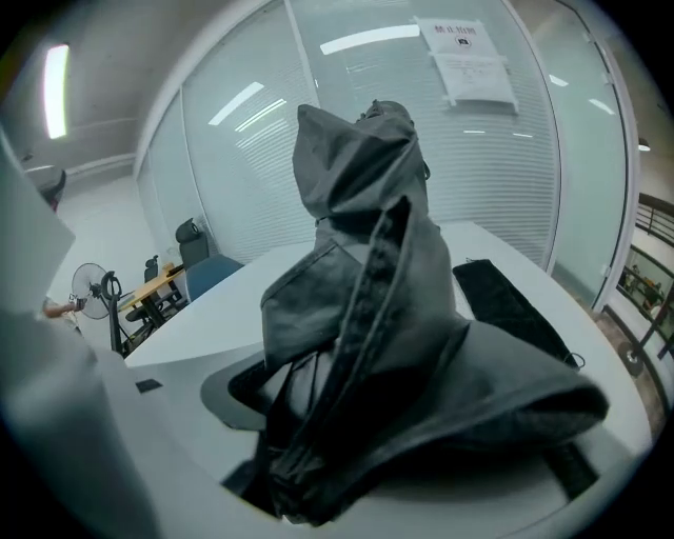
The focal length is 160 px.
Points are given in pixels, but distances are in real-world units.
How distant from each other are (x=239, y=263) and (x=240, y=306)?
74.6 centimetres

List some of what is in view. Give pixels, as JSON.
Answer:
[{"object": "umbrella", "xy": [369, 315]}]

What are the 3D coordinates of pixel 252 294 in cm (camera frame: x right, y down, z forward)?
(-25.5, 8.2, 44.0)

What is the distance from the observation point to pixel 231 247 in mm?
1066

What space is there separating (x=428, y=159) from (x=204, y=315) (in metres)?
0.939

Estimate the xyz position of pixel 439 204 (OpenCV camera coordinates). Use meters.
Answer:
(0.407, -0.248, 0.547)

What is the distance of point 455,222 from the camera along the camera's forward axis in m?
0.549

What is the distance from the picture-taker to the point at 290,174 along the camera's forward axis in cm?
68.7

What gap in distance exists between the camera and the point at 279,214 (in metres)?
0.807

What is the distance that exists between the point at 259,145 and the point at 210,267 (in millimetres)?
766

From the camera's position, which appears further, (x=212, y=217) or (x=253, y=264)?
(x=212, y=217)

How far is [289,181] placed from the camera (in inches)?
27.76

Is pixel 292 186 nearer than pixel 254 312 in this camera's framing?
No

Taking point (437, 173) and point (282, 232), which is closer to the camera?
point (437, 173)

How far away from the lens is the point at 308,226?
31.10 inches

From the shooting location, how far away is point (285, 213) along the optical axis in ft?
2.602

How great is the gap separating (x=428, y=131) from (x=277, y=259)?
31.46 inches

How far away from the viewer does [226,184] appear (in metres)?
0.818
